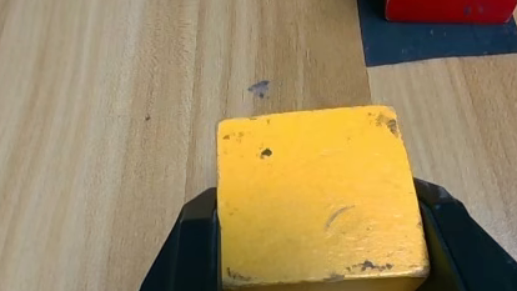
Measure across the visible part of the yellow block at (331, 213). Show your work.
Real size ≈ 3.9 cm
Edge pixels: (218, 223), (419, 207)
Apparent size = √((419 - 218)² + (223 - 207)²) = 202 px
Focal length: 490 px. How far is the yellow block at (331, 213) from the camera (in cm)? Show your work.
Distance from the camera = focal length · real size / apparent size = 490 · 3.9 / 202 = 9.5 cm
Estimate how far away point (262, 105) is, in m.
0.159
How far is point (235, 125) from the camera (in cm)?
10.8
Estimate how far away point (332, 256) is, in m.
0.093
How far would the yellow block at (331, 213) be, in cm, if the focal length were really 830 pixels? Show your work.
Distance from the camera = focal length · real size / apparent size = 830 · 3.9 / 202 = 16.0 cm
